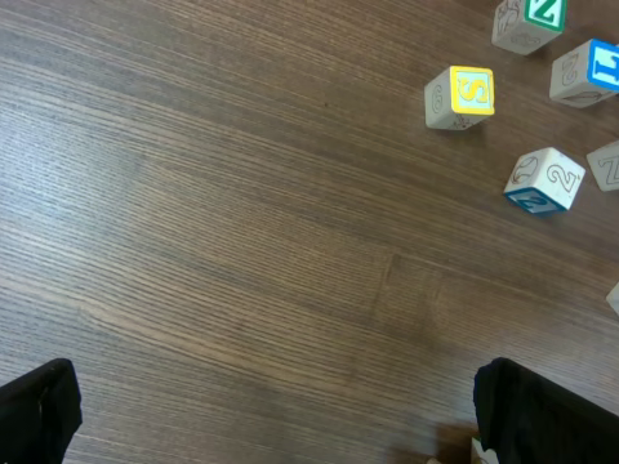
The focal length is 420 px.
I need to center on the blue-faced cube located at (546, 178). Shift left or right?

Right

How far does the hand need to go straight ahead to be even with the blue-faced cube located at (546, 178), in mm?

178 millimeters

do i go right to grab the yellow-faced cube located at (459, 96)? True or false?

True

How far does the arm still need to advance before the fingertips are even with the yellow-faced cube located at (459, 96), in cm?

19 centimeters

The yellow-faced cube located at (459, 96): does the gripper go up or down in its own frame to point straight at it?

Up

